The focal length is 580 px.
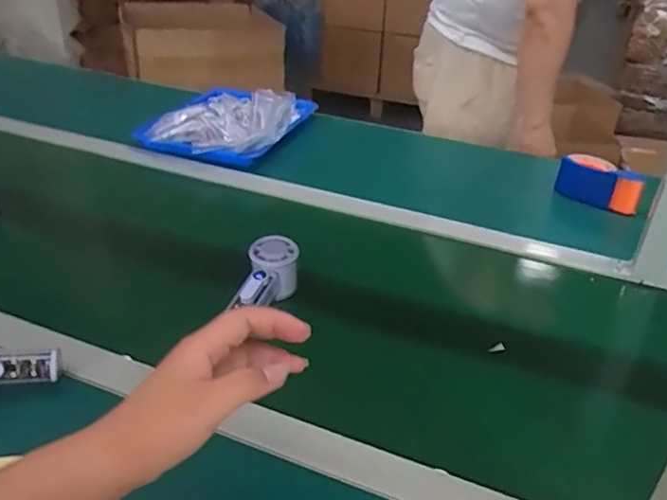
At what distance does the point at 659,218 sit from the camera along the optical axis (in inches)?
28.08

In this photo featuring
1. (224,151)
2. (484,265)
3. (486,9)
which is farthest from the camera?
(484,265)

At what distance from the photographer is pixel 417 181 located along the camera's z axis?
1.13 meters

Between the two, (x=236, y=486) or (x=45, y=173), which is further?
(x=45, y=173)

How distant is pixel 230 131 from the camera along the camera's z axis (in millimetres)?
1102

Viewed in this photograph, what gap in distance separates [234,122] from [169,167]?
0.15 meters

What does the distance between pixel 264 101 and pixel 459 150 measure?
0.39 metres

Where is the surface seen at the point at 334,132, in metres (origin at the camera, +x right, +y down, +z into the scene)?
(0.003, -0.236, 1.163)

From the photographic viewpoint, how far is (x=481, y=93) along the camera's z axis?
1.34 meters

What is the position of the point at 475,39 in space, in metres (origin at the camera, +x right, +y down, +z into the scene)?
(0.319, -0.474, 1.298)

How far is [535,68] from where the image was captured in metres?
1.18

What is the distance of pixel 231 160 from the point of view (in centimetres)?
101.5

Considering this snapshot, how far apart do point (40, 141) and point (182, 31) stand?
997mm

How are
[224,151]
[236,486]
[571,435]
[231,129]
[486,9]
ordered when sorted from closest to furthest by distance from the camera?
[236,486]
[571,435]
[224,151]
[231,129]
[486,9]

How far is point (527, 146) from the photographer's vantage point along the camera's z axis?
1295 mm

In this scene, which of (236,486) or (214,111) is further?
(214,111)

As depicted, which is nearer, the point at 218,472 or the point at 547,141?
the point at 218,472

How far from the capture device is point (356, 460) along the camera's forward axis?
1.651 ft

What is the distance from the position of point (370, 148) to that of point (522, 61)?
14.47 inches

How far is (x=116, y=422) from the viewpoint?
337mm

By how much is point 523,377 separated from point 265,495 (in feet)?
1.10

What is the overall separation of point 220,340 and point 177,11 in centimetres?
181.2

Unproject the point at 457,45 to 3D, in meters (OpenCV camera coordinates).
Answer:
(0.282, -0.464, 1.313)
